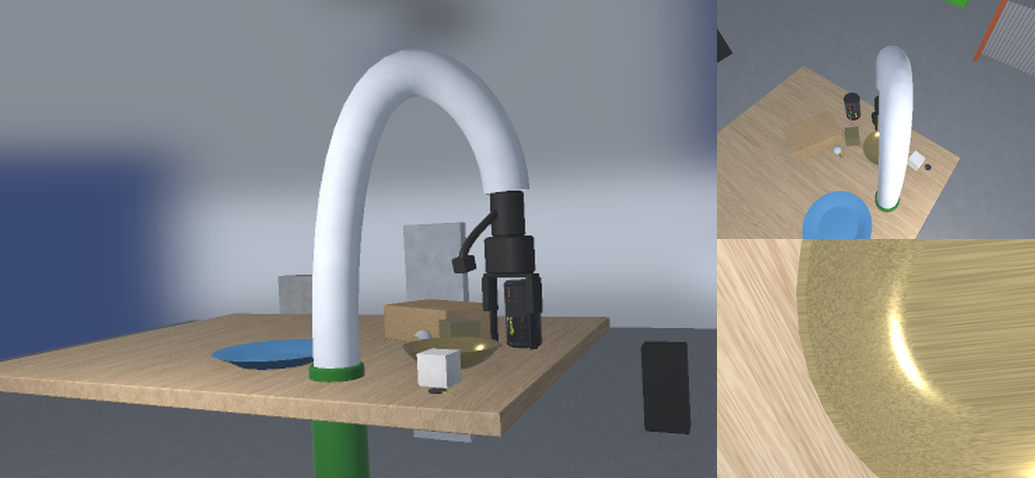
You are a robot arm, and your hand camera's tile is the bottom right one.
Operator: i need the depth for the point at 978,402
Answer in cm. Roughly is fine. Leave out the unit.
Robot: 15
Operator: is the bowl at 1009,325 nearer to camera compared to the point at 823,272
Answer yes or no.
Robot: No.
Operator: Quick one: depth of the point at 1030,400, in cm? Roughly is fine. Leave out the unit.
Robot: 15
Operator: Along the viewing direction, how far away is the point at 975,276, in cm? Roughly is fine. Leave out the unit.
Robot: 15
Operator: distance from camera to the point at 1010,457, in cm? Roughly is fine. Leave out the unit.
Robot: 14
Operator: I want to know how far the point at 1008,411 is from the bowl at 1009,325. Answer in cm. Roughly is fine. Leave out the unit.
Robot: 4
